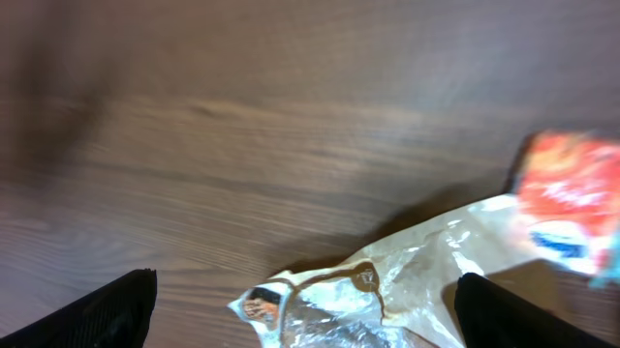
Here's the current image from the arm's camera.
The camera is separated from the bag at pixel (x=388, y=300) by 22.3 cm.
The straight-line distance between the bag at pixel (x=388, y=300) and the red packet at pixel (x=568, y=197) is 12.7 cm.
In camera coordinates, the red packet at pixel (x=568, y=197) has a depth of 17.8 cm.
